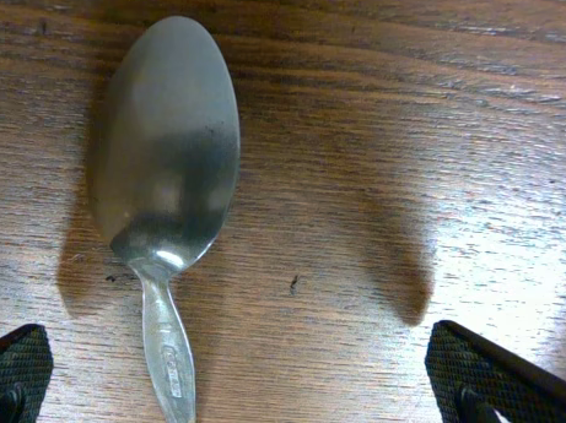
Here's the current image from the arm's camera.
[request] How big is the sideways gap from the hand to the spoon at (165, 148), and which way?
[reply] Left by 0.013 meters.
